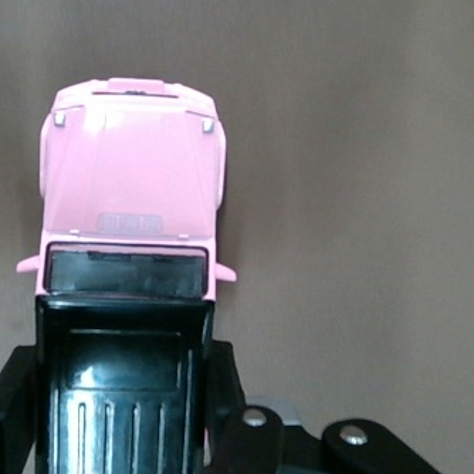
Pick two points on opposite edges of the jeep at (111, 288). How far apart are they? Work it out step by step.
True size ~ 4.3 cm
Edges: (36, 288), (216, 288)
Size in pixels = 216 - 36 = 180 px
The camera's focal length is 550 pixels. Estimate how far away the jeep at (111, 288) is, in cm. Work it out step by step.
Distance from the camera = focal length * true size / size in pixels = 550 * 4.3 / 180 = 13.1 cm
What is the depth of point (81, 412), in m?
0.129
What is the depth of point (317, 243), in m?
0.174
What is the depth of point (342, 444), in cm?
10.4
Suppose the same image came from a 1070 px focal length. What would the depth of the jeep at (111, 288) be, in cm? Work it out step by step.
Distance from the camera = focal length * true size / size in pixels = 1070 * 4.3 / 180 = 25.6 cm
